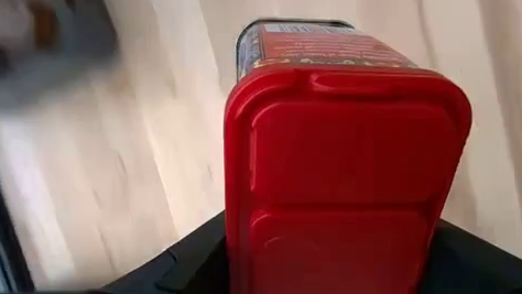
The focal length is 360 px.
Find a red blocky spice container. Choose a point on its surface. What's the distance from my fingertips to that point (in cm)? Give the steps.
Where the fingertips would meet: pixel (321, 226), depth ≈ 11.0 cm
Red blocky spice container: pixel (346, 195), depth ≈ 7.0 cm
Forward = object depth - fingertip depth = 7.0 - 11.0 = -4.0 cm
Right of the fingertips ≈ 0.1 cm
Down from the fingertips ≈ -1.3 cm
Straight-line distance = √(forward² + right² + down²) = √((-4.0)² + 0.1² + (-1.3)²) = 4.2 cm
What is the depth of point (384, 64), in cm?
7.0
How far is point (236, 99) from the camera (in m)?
0.06
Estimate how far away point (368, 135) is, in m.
0.07
